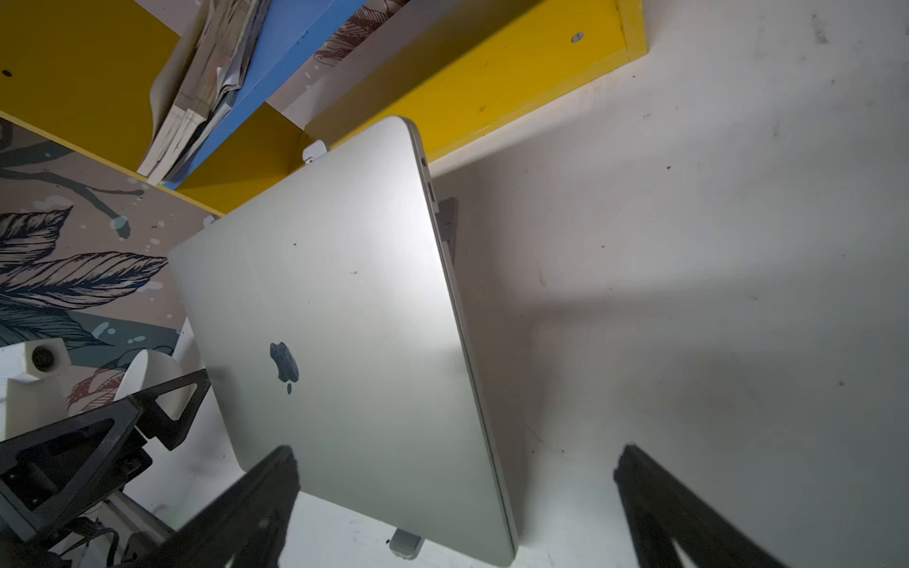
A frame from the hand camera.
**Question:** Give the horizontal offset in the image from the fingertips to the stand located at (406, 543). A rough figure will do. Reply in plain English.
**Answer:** I'd say 3 centimetres left.

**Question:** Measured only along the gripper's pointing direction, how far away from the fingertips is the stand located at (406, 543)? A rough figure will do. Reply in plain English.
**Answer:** Around 5 centimetres forward.

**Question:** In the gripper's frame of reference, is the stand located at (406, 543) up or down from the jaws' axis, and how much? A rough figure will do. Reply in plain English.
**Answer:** Offset is 14 centimetres down.

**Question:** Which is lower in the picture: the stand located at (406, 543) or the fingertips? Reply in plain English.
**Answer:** In the picture, the stand located at (406, 543) appears lower than the fingertips.

